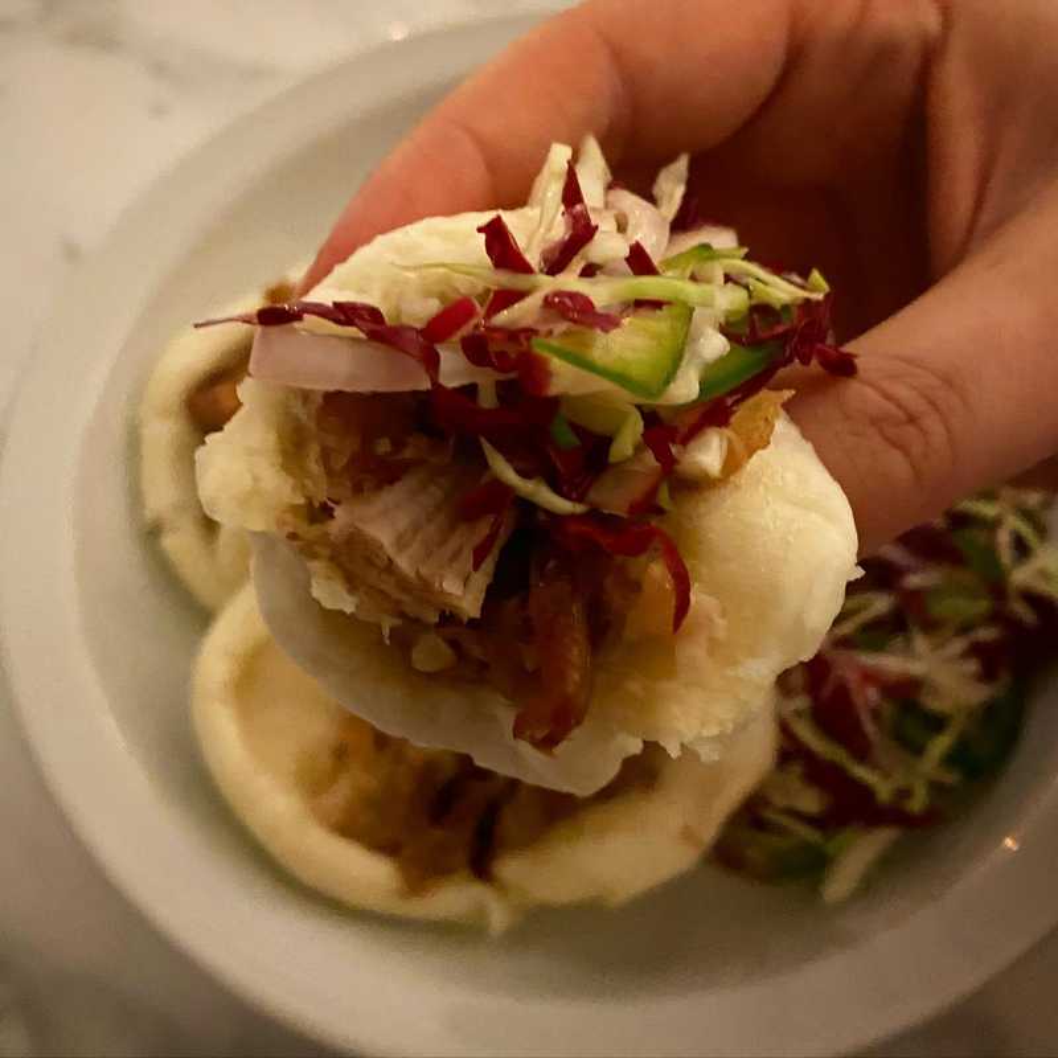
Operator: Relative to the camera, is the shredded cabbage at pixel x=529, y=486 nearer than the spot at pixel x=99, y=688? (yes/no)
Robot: yes
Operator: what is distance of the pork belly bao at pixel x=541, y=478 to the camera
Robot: 0.21 meters
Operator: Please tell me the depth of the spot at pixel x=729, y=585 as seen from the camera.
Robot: 0.22 meters
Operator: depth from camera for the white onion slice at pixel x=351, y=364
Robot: 0.21 meters
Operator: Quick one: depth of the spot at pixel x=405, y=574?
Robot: 0.21 meters
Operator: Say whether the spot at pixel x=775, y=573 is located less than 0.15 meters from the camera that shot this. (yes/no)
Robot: no
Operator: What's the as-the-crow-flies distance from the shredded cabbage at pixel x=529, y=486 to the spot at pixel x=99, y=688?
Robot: 0.10 meters
